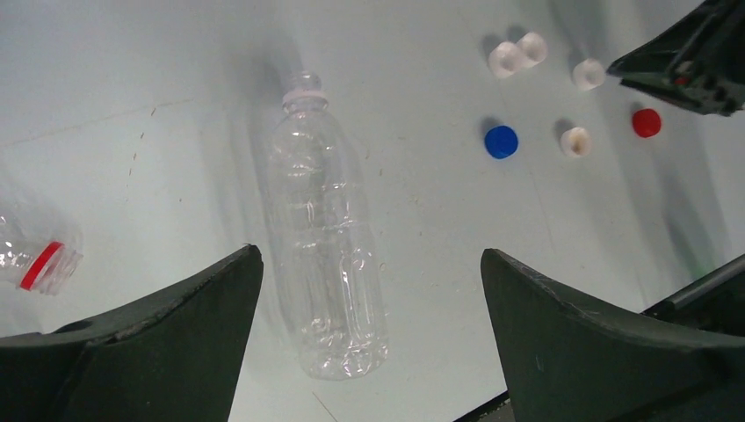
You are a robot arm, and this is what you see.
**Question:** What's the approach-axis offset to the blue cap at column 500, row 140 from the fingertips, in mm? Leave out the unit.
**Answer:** 195

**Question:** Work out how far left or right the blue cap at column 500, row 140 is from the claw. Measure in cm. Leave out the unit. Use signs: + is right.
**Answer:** 12.1

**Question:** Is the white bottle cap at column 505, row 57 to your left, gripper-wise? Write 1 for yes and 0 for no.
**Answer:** 0

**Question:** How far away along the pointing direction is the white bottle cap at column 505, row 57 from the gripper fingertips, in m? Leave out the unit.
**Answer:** 0.270

